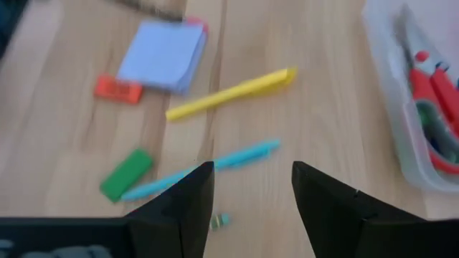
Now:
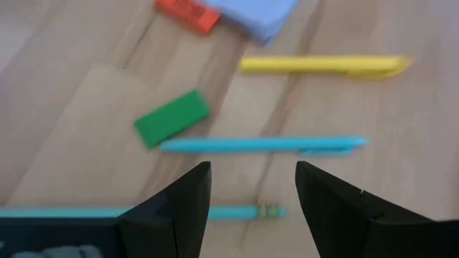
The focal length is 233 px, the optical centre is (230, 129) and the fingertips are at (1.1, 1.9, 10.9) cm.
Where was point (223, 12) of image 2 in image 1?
[143, 84]
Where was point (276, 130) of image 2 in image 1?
[207, 158]
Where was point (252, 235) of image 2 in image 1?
[210, 243]
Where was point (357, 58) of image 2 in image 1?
[255, 80]
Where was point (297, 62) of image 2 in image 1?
[210, 100]
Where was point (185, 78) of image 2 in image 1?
[129, 142]
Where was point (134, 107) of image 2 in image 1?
[96, 176]
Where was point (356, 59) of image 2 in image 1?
[254, 82]
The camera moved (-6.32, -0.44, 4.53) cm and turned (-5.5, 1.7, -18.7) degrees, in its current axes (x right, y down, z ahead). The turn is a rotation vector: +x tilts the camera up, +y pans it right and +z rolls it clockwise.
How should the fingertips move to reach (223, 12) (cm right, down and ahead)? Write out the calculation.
In image 1: (143, 84)
Lens distortion: small
Without the rotation = (143, 84) rotated by (5.5, -1.7, 18.7) degrees = (156, 32)
Disparity in x = 156 - 223 = -67 px
Pixels from centre = 156 - 230 = -74 px
Depth = (focal length × move right - pixels from centre × move ahead) / disparity = (233 × (-6.32) - (-74) × 4.53) / (-67) = (-1472.56 - (-335.22)) / (-67) = -1137.34 / (-67) = 17.0 cm
Right of the camera = (x - centre x) × depth / focal length = (223 - 230) × 17.0 / 233 = -0.5 cm
Down from the camera = (y - centre y) × depth / focal length = (12 - 129) × 17.0 / 233 = -8.5 cm
Offset = (right, down, depth) - fingertips = (-0.5, -8.5, 17.0) - (1.1, 1.9, 10.9) = (-1.6, -10.4, 6.1) cm
Is that point where the fingertips would close? no
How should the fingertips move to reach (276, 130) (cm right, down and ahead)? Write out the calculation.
In image 1: (207, 158)
Lens distortion: small
Without the rotation = (207, 158) rotated by (5.5, -1.7, 18.7) degrees = (196, 126)
Disparity in x = 196 - 276 = -80 px
Pixels from centre = 196 - 230 = -34 px
Depth = (focal length × move right - pixels from centre × move ahead) / disparity = (233 × (-6.32) - (-34) × 4.53) / (-80) = (-1472.56 - (-154.02)) / (-80) = -1318.54 / (-80) = 16.5 cm
Right of the camera = (x - centre x) × depth / focal length = (276 - 230) × 16.5 / 233 = 3.3 cm
Down from the camera = (y - centre y) × depth / focal length = (130 - 129) × 16.5 / 233 = 0.1 cm
Offset = (right, down, depth) - fingertips = (3.3, 0.1, 16.5) - (1.1, 1.9, 10.9) = (2.2, -1.8, 5.6) cm
Is that point where the fingertips would close? no
